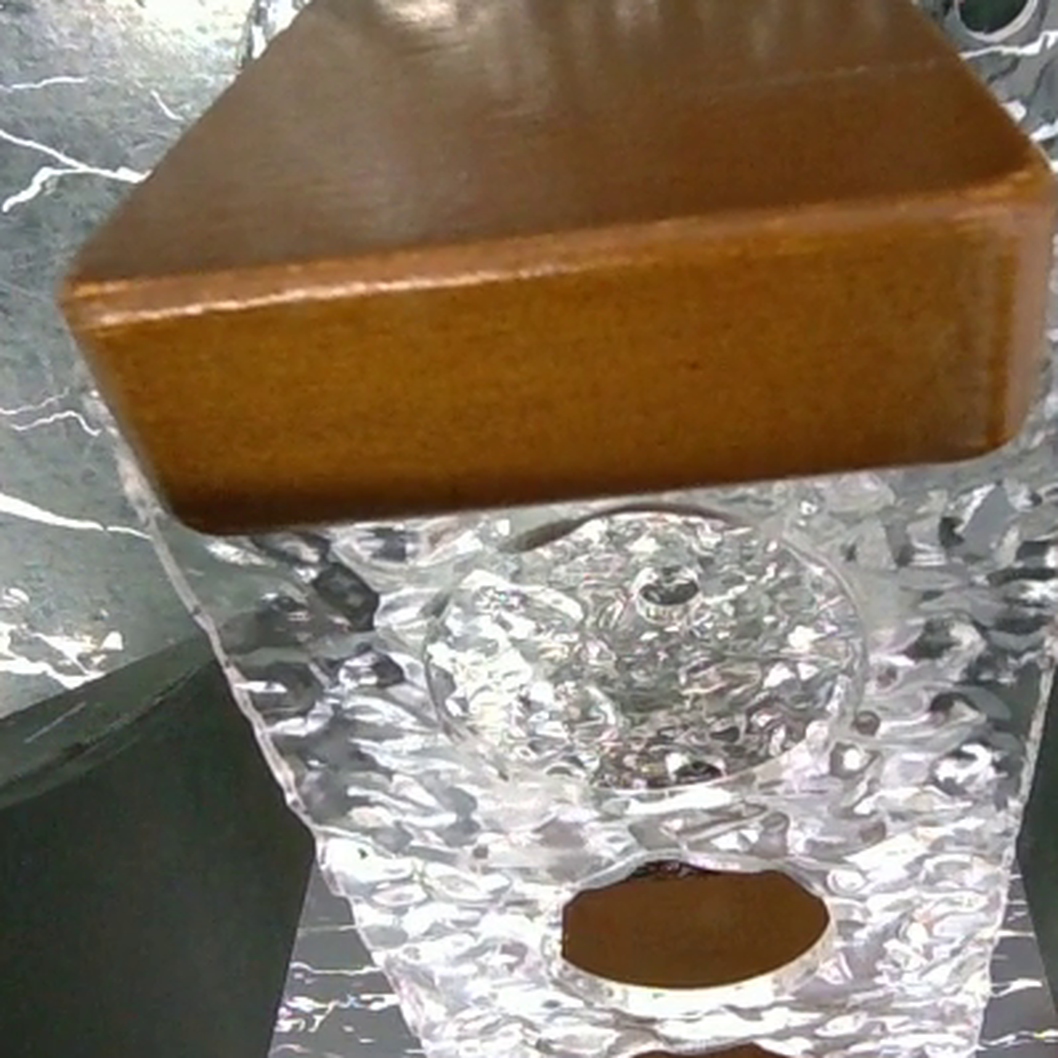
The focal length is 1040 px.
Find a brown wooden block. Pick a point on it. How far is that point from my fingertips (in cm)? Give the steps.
Where the fingertips would meet: at (666, 592), depth ≈ 14.9 cm
Brown wooden block: at (672, 213), depth ≈ 5.8 cm
Ahead = object depth - fingertip depth = 5.8 - 14.9 = -9.1 cm
Right of the fingertips ≈ 0.1 cm
Down from the fingertips ≈ -3.3 cm
Distance = √(ahead² + right² + down²) = √((-9.1)² + 0.1² + (-3.3)²) = 9.7 cm
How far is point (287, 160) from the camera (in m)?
0.07
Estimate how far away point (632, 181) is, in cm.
6.1
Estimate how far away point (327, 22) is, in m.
0.10
